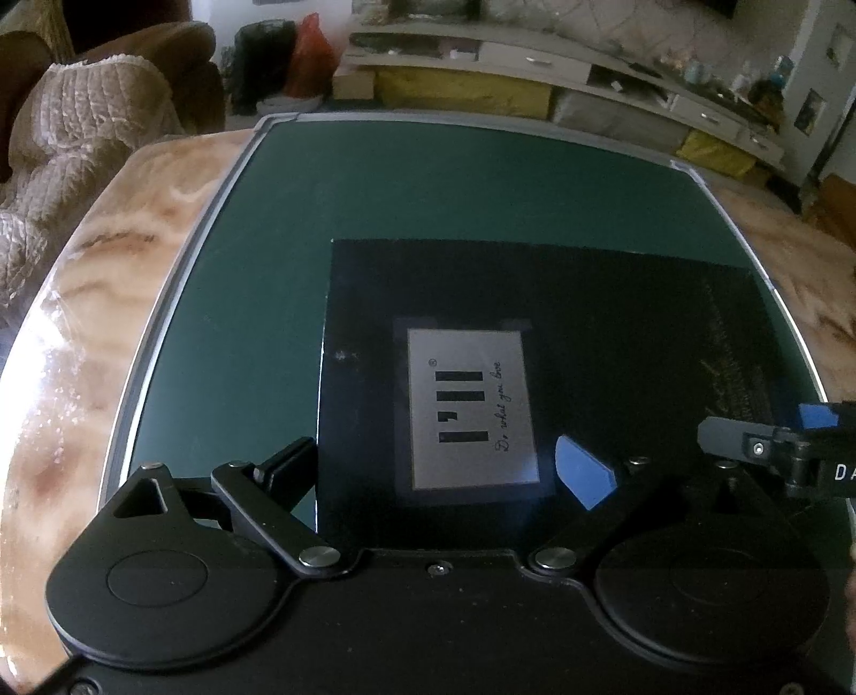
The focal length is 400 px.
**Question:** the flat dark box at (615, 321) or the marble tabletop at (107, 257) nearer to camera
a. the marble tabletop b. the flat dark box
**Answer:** b

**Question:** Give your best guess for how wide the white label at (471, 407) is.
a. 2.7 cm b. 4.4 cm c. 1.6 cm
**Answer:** b

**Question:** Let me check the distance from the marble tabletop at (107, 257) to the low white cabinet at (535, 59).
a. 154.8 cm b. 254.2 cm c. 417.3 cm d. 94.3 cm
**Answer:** a

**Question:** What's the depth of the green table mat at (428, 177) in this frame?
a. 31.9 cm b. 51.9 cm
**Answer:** a

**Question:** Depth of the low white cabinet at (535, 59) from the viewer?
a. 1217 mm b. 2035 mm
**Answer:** a

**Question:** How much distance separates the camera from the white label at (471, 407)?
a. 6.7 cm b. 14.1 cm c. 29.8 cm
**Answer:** b

